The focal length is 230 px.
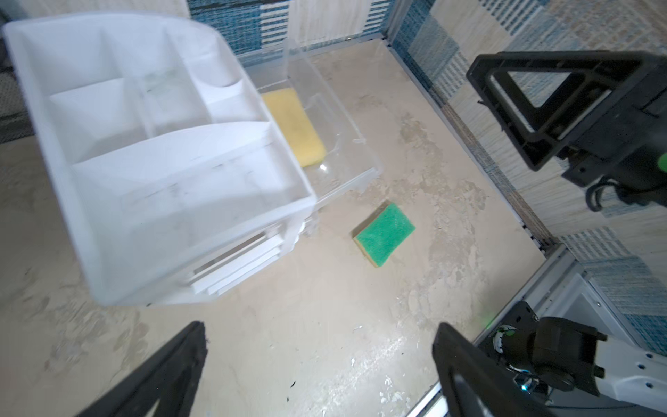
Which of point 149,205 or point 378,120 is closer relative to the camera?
point 149,205

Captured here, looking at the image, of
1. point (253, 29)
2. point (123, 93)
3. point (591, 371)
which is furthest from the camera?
point (253, 29)

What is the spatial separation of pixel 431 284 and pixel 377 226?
15.5cm

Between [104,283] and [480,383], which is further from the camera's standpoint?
[104,283]

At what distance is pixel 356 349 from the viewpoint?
1.310ft

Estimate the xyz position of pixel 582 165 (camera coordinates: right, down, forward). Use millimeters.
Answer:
(163, -21, 146)

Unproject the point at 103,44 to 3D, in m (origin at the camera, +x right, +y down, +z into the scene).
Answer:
(-0.196, -0.133, 0.208)

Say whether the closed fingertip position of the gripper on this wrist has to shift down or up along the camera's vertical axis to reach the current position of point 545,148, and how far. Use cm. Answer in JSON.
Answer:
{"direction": "up", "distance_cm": 8.3}

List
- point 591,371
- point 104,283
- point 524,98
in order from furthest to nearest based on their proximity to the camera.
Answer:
point 591,371 → point 524,98 → point 104,283

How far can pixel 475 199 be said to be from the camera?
568 mm

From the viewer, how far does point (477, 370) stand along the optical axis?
0.070 metres

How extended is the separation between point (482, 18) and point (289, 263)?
663mm

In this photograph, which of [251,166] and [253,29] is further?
[253,29]

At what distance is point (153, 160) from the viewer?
188 millimetres

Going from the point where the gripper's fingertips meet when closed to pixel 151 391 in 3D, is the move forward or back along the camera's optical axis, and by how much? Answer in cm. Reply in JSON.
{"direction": "back", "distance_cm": 2.9}

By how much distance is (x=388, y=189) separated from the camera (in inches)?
20.54

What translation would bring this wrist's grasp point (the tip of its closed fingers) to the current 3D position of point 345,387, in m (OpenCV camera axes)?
(0.037, 0.231, 0.283)

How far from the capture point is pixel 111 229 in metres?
0.173

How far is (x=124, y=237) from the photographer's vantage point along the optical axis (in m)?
0.190

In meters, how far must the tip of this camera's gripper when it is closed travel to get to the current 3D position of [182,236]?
0.170

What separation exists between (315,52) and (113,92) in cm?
53.4

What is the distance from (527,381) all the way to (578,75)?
488mm

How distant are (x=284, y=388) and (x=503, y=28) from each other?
2.575ft

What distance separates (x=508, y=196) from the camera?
2.020 ft

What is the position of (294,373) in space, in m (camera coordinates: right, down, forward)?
(-0.044, 0.254, 0.370)

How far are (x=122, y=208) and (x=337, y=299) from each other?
33.6 cm

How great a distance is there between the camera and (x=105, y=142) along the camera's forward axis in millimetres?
192
